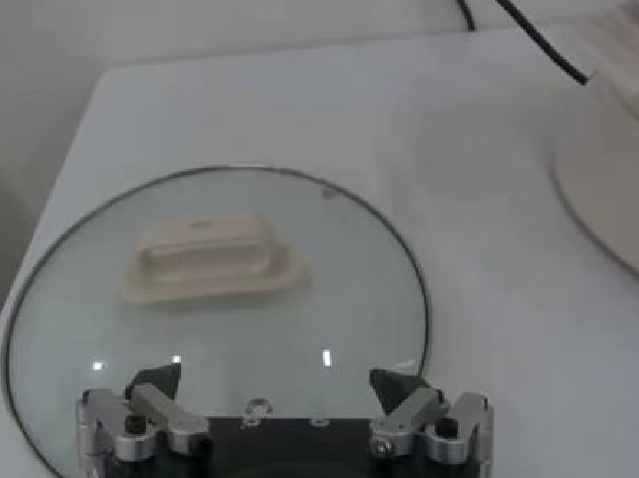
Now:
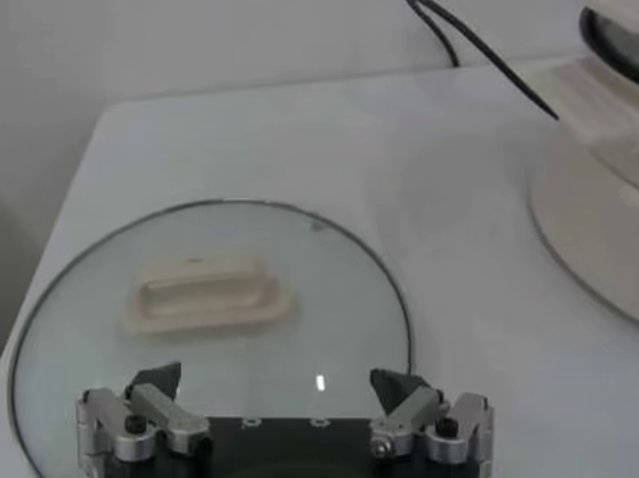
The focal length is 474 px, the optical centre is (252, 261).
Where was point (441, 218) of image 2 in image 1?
[459, 187]
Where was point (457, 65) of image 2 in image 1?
[473, 28]
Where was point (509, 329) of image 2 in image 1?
[531, 302]
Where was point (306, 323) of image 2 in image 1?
[317, 294]
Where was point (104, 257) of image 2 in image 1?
[102, 225]
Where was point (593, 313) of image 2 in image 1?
[622, 286]
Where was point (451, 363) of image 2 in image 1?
[471, 338]
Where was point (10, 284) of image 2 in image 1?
[7, 258]
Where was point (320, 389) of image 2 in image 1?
[327, 365]
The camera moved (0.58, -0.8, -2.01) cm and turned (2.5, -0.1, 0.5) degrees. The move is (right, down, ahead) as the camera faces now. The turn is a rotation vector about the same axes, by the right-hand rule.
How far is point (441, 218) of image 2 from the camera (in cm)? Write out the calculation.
In image 1: (459, 187)
Lens distortion: small
With the camera's turn undone = (459, 187) rotated by (-2.5, 0.1, -0.5) degrees = (458, 206)
Shift in x = 458 - 441 = 17 px
Pixels from centre = 458 - 252 = 206 px
Depth = (focal length × move right - pixels from centre × move ahead) / shift = (474 × 0.58 - 206 × (-2.01)) / 17 = (274.92 - (-414.06)) / 17 = 688.98 / 17 = 40.5 cm
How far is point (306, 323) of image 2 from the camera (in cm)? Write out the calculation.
In image 1: (317, 294)
Lens distortion: small
With the camera's turn undone = (317, 294) rotated by (-2.5, 0.1, -0.5) degrees = (318, 314)
Shift in x = 318 - 306 = 12 px
Pixels from centre = 318 - 252 = 66 px
Depth = (focal length × move right - pixels from centre × move ahead) / shift = (474 × 0.58 - 66 × (-2.01)) / 12 = (274.92 - (-132.66)) / 12 = 407.58 / 12 = 34.0 cm
